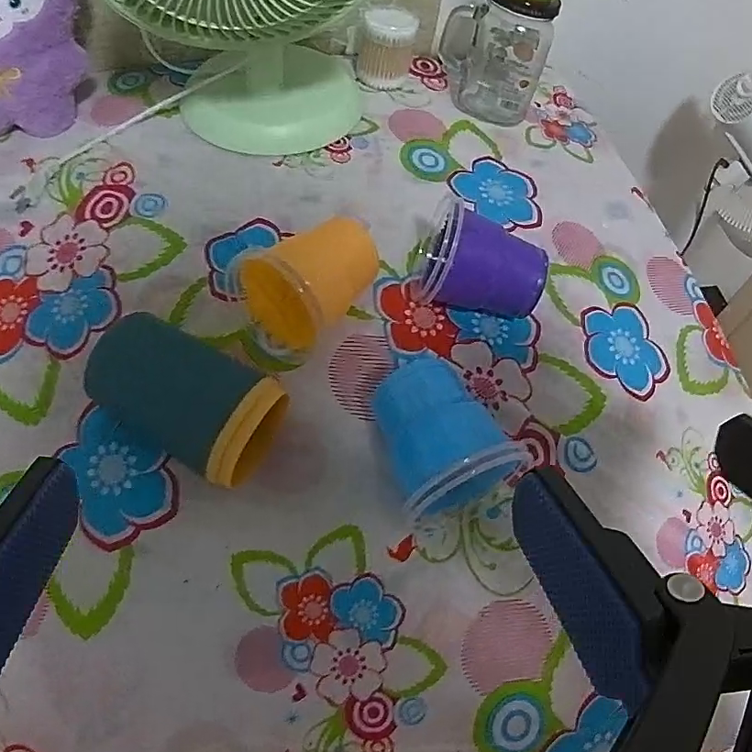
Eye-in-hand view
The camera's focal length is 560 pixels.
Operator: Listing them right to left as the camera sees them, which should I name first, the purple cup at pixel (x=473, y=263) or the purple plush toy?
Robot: the purple cup
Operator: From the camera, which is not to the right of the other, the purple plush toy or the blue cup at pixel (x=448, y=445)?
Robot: the purple plush toy
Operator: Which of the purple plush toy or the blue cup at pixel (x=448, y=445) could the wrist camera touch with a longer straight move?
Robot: the purple plush toy
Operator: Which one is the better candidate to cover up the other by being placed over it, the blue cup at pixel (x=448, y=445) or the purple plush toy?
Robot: the purple plush toy
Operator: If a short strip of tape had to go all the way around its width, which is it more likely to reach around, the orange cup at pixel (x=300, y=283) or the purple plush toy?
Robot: the orange cup
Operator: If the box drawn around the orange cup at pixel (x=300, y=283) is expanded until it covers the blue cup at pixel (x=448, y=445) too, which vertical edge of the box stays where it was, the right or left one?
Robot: left
